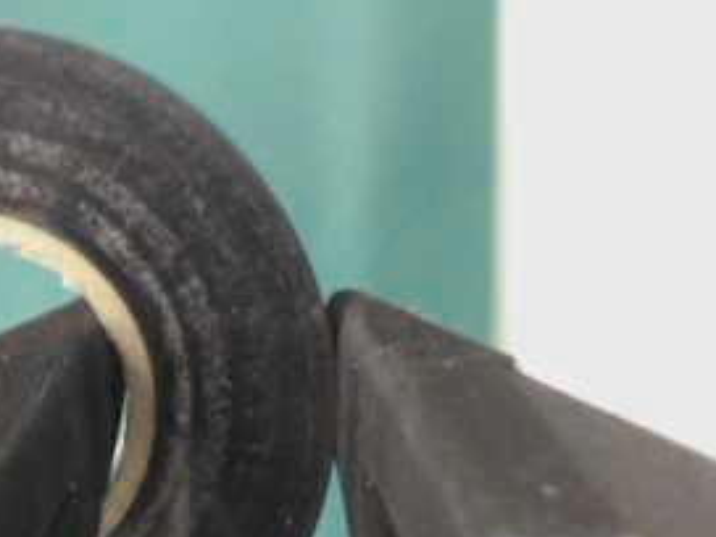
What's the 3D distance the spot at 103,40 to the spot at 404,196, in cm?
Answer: 5.2 cm
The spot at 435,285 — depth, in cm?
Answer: 26.0 cm
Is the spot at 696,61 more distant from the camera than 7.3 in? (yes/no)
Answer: yes
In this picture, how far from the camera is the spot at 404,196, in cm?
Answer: 26.2 cm
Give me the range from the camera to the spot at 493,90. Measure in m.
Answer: 0.267 m
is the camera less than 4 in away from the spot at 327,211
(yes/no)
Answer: no
